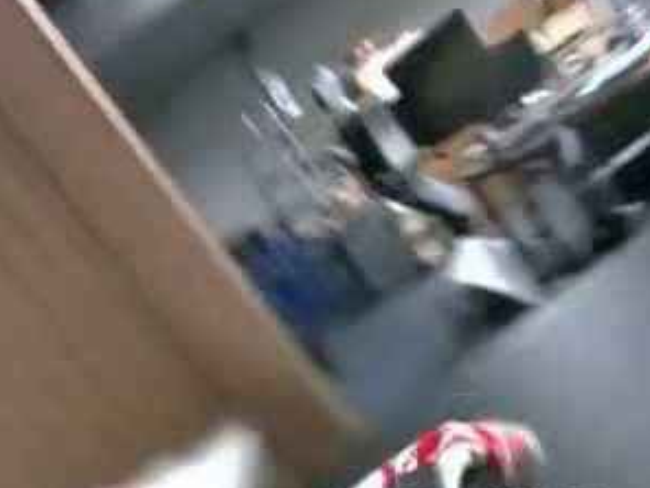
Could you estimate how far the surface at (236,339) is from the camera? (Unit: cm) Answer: 118.8 centimeters.
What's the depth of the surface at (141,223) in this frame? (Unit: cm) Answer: 119.1 centimeters.
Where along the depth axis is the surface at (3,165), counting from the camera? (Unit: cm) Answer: 143.6 centimeters.
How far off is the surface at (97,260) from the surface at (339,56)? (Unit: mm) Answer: 6967 millimeters.
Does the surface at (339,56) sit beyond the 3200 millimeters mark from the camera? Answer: Yes.
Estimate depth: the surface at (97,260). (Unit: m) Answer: 1.465 meters.
